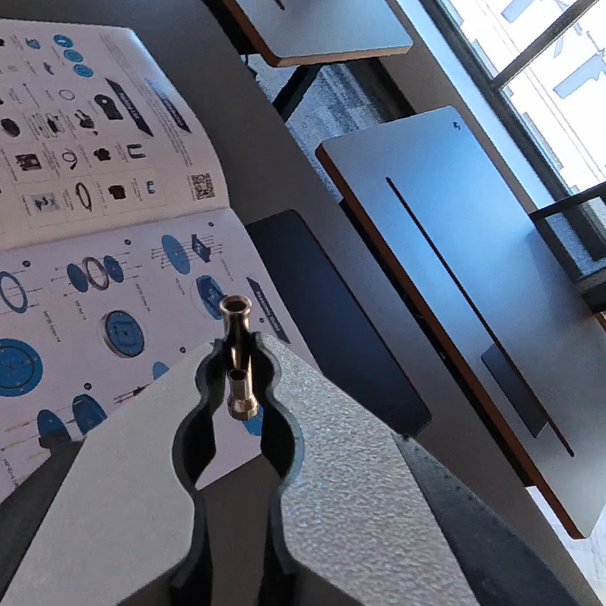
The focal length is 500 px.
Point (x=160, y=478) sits 0.08 m from the camera.
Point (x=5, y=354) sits 0.30 m from the camera.
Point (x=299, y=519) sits 0.07 m from the camera.
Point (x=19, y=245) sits 0.34 m from the camera.
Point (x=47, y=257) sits 0.35 m from the camera.
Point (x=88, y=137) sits 0.40 m from the camera.
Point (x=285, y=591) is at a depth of 0.07 m.
